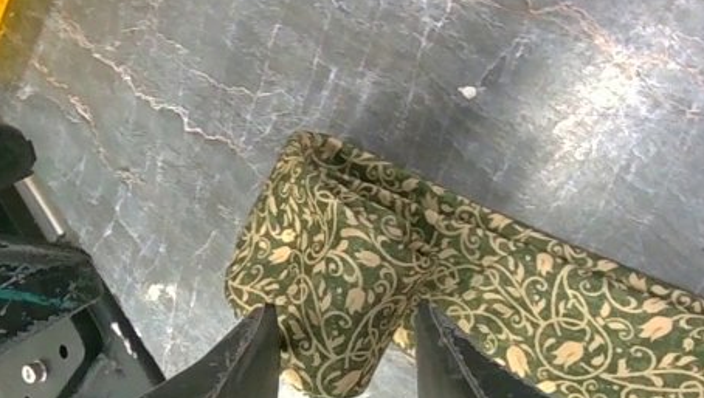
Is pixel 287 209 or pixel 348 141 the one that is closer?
pixel 287 209

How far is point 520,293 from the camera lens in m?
0.17

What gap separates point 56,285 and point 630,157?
0.437 feet

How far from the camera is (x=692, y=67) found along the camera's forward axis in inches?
6.07

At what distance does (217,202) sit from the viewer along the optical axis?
0.775 feet

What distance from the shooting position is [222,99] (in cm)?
23.3

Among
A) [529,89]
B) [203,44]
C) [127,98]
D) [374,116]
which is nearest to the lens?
[529,89]

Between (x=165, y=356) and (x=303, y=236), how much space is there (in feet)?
0.41

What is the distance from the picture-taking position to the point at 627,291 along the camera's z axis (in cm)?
15.3

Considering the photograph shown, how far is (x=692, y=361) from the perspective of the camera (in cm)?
14.6

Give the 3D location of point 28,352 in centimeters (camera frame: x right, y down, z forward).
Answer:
(-14.3, 6.8, 29.1)

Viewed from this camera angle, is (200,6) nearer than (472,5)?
No

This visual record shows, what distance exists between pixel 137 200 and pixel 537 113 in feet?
0.52

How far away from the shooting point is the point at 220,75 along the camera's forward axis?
9.15 inches

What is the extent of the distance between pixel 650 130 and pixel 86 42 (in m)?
0.21

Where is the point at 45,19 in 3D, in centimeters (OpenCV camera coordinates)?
(-12.8, -7.5, 28.5)

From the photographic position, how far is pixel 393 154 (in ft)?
0.65

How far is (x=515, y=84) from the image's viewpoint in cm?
17.7

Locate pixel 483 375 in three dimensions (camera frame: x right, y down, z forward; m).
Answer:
(0.020, 0.027, 0.100)

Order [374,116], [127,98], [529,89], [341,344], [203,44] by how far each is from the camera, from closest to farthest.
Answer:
[341,344] → [529,89] → [374,116] → [203,44] → [127,98]

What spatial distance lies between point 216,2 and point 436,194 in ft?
0.35

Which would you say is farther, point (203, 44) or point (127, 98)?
point (127, 98)

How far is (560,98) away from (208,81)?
0.12 metres
